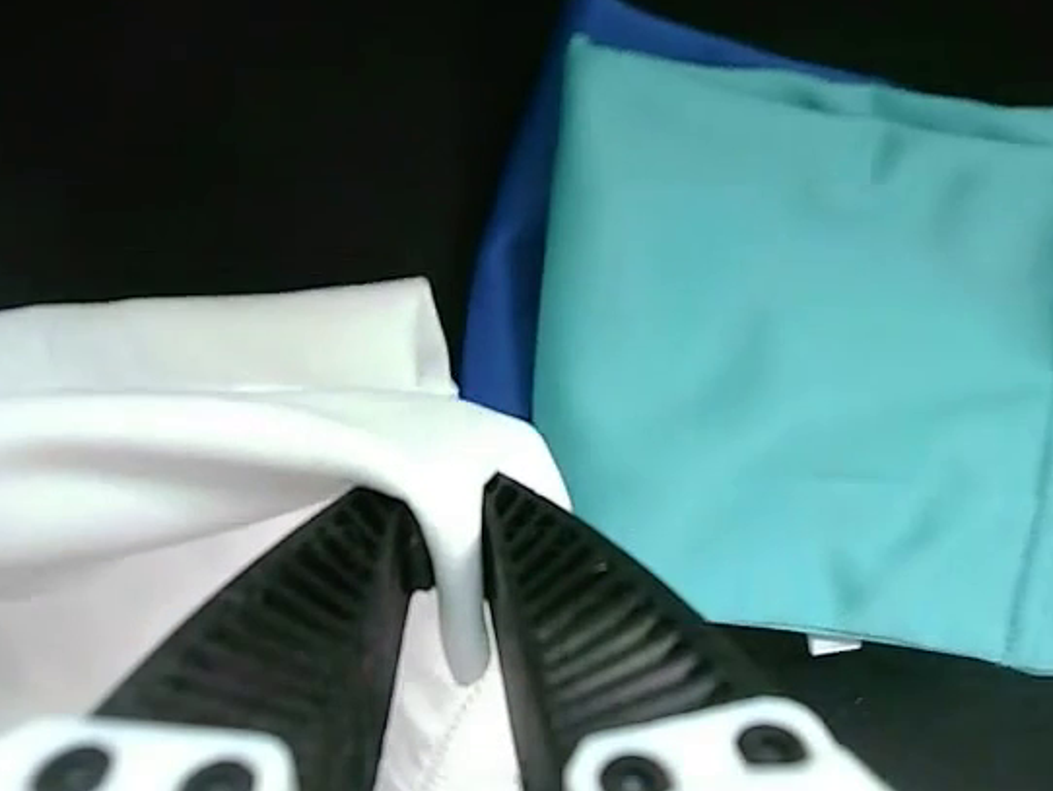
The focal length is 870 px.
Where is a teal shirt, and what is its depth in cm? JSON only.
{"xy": [809, 341], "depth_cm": 22.8}
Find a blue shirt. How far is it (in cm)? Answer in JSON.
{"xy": [517, 263], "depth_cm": 23.7}
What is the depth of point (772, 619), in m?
0.225
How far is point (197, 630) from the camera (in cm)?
9.2
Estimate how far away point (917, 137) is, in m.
0.234
